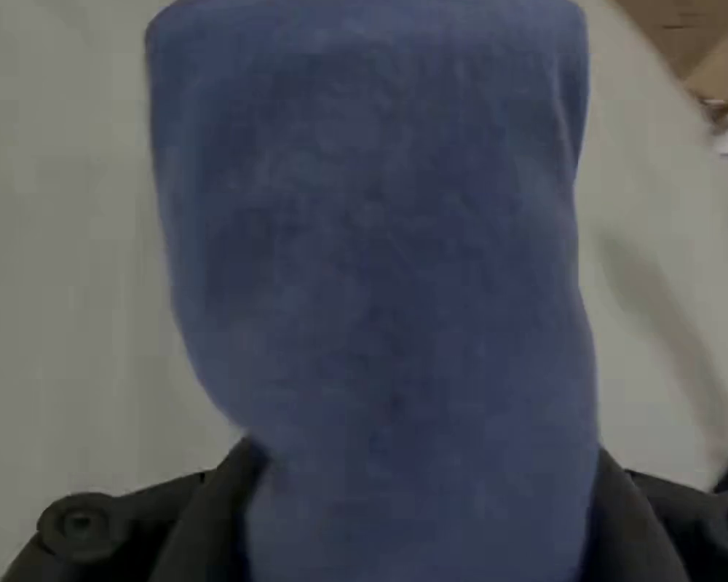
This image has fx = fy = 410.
Find the distance between the surface at (x=673, y=361) and the camera.
The surface at (x=673, y=361) lies at roughly 11.1 inches from the camera.
Tell me the distance between the camera and the surface at (x=125, y=123).
The surface at (x=125, y=123) appears at a camera distance of 8.6 inches.
I wonder if the surface at (x=693, y=243) is further away from the camera than the surface at (x=137, y=222).
yes
Check whether the surface at (x=128, y=368) lies at a greater depth than the surface at (x=143, y=22).
no
Estimate the camera's range to the surface at (x=695, y=448).
The distance from the camera to the surface at (x=695, y=448) is 10.1 inches.
Now find how far the surface at (x=137, y=222) is from the surface at (x=693, y=243).
distance from the surface at (x=693, y=243) to the surface at (x=137, y=222) is roughly 19.8 inches
